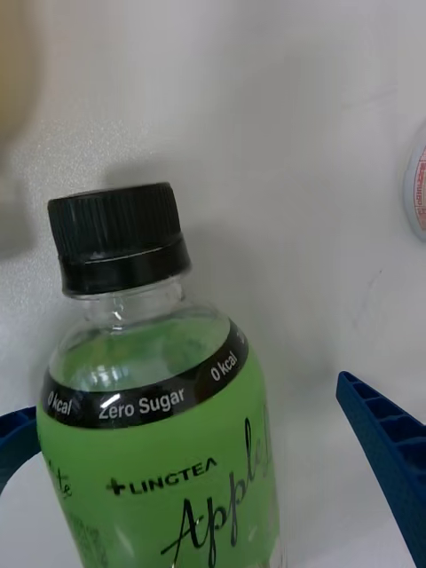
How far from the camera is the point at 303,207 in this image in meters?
0.123

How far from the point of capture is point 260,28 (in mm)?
105

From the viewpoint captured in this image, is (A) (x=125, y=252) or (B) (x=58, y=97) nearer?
(A) (x=125, y=252)

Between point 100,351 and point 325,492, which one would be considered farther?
point 325,492

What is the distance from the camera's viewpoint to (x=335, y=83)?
112 mm

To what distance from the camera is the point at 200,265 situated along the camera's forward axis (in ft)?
0.411

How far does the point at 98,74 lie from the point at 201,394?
0.098 m

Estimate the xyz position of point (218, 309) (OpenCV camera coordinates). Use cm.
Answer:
(0.3, 0.9, 13.1)

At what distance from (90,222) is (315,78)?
0.289ft

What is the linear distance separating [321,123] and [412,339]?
3.70 inches

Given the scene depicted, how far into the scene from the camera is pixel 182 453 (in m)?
0.072

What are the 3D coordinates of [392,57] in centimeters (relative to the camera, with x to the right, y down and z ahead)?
(5.9, -7.4, 11.2)

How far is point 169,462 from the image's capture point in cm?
7.2

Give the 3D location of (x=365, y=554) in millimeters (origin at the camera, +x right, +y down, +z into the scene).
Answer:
(79, 140, 179)

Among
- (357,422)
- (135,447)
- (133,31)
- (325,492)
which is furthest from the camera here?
(325,492)

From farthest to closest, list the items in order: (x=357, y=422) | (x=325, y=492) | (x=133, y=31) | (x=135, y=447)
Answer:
1. (x=325, y=492)
2. (x=357, y=422)
3. (x=133, y=31)
4. (x=135, y=447)

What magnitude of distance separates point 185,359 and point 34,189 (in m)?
0.078

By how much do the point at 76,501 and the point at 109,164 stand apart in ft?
0.310

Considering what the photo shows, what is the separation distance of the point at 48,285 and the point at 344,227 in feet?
0.354

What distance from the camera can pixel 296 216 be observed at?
0.124 m

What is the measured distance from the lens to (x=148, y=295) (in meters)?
0.080

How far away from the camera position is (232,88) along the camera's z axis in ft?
0.359

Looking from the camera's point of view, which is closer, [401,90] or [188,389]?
[188,389]
